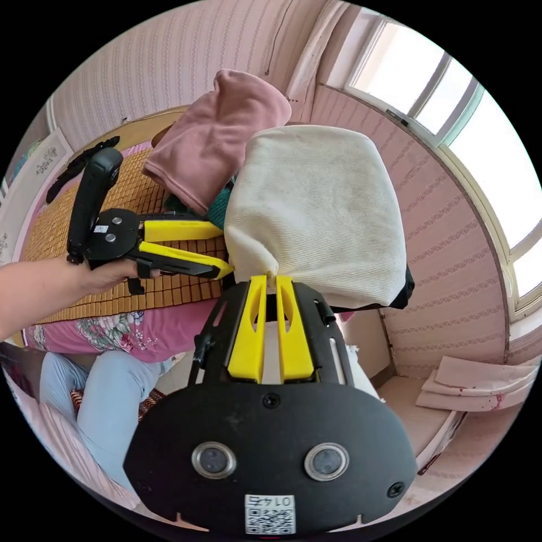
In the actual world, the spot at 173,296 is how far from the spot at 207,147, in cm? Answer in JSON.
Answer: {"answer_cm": 45.3}
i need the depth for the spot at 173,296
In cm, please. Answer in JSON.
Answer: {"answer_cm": 43.4}
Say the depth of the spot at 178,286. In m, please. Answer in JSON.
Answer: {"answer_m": 0.446}
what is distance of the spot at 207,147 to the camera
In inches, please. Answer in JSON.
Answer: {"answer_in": 13.1}
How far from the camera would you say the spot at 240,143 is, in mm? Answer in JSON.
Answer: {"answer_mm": 354}
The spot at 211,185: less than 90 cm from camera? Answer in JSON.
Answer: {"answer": true}
